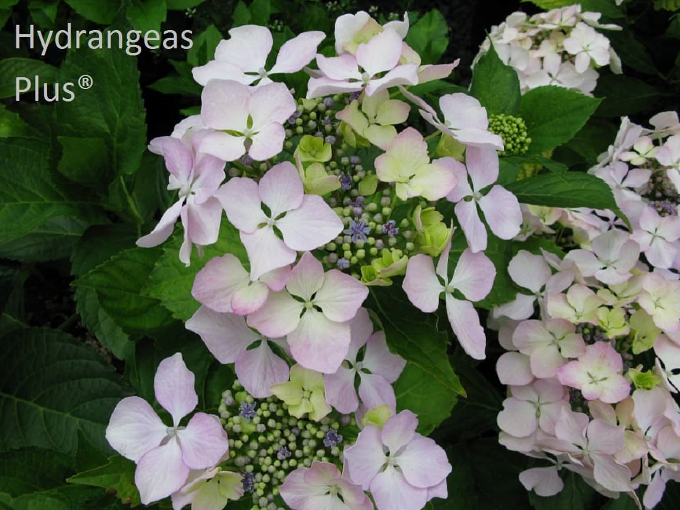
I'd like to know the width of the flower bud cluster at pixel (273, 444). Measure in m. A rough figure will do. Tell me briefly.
0.05m or so.
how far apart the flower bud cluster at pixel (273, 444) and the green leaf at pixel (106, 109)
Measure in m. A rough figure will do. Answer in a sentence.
I get 0.16m.
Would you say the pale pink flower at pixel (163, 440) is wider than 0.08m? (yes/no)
No
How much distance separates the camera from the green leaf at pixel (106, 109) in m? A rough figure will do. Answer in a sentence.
I'd say 0.40m.
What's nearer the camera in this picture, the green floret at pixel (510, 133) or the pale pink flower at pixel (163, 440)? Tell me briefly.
The pale pink flower.
